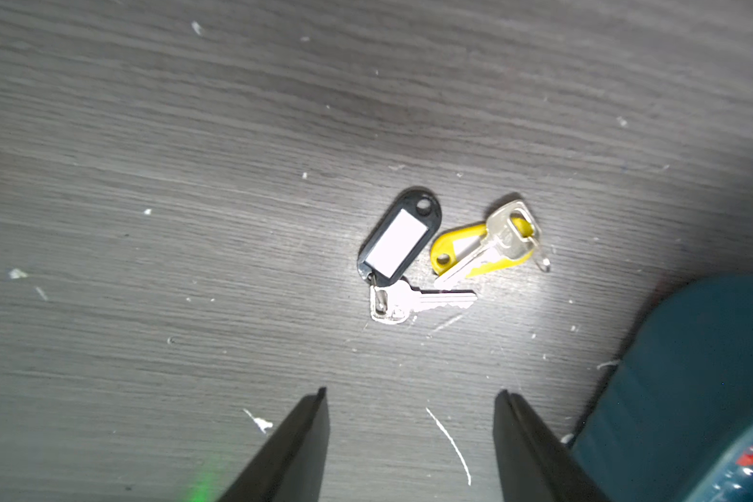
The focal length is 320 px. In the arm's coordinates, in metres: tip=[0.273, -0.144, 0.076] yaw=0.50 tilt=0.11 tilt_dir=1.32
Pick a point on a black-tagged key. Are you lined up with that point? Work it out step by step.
Black-tagged key: pixel (401, 244)
Going straight down, the gripper lands at: (392, 291)
Error right in the picture ≈ 0.004 m
Error up in the picture ≈ 0.024 m
Picture right, in the arm's axes = (cos(yaw), sin(yaw)) = (cos(0.50), sin(0.50)) = (0.878, 0.479)
Picture up, in the arm's axes = (-sin(yaw), cos(yaw)) = (-0.479, 0.878)
Move = error right × picture right + error up × picture up = 0.004 × (0.878, 0.479) + 0.024 × (-0.479, 0.878) = (-0.008, 0.023) m
Goal = tip + move = (0.273, -0.144) + (-0.008, 0.023) = (0.265, -0.121) m
Distance to move = √((-0.008)² + 0.023²) = 0.024 m
Lined up (within 0.02 m)? 0.024 ≥ 0.02, so no
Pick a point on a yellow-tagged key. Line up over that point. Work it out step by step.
Yellow-tagged key: pixel (480, 249)
Going straight down, the gripper lands at: (392, 291)
Error right in the picture ≈ 0.040 m
Error up in the picture ≈ 0.020 m
Picture right, in the arm's axes = (cos(yaw), sin(yaw)) = (cos(0.50), sin(0.50)) = (0.878, 0.479)
Picture up, in the arm's axes = (-sin(yaw), cos(yaw)) = (-0.479, 0.878)
Move = error right × picture right + error up × picture up = 0.040 × (0.878, 0.479) + 0.020 × (-0.479, 0.878) = (0.026, 0.037) m
Goal = tip + move = (0.273, -0.144) + (0.026, 0.037) = (0.299, -0.107) m
Distance to move = √(0.026² + 0.037²) = 0.045 m
Lined up before moving (within 0.02 m)? 0.045 ≥ 0.02, so no
